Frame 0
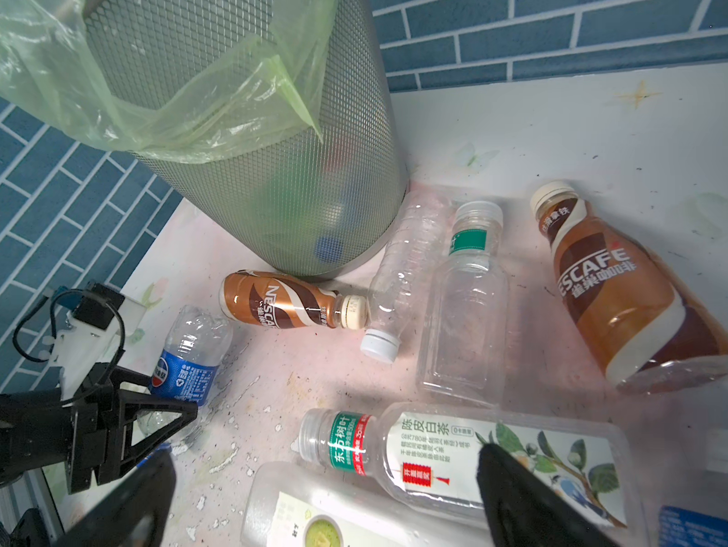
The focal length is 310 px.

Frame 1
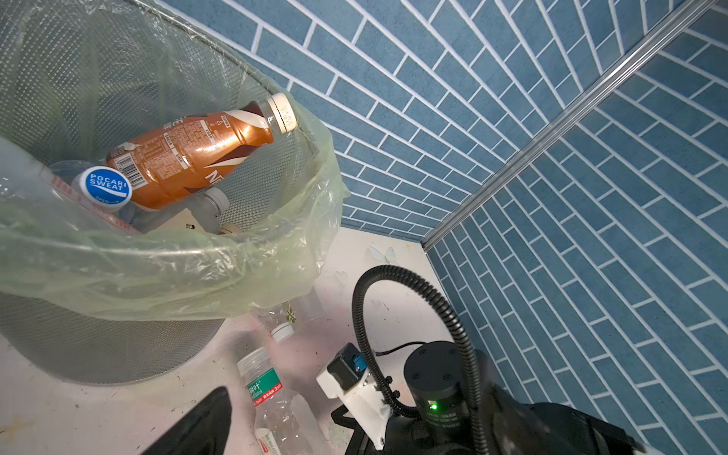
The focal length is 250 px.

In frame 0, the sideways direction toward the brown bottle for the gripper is right.
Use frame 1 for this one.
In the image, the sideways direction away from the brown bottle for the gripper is right.
